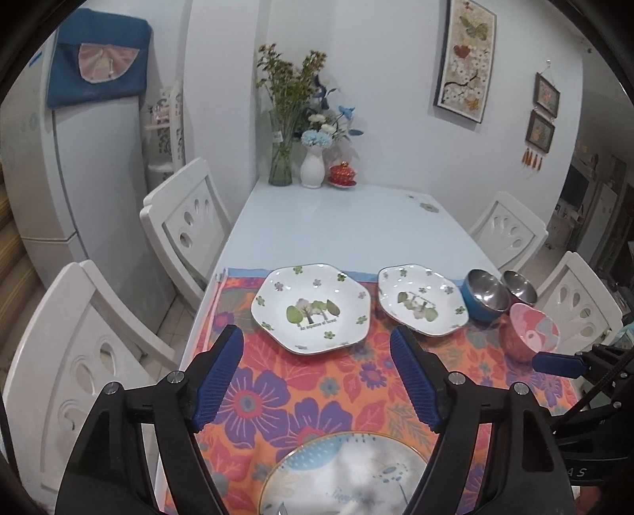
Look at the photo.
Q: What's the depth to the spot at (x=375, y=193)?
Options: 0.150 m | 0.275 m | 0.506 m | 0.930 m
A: 0.930 m
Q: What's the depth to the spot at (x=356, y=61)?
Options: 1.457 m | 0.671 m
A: 0.671 m
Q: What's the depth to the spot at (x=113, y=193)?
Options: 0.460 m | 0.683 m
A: 0.683 m
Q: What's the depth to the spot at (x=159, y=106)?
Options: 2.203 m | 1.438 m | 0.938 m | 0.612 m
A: 0.612 m
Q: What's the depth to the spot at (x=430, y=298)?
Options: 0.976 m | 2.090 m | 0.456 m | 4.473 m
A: 0.456 m
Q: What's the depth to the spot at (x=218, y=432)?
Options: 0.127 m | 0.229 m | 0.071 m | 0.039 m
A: 0.229 m
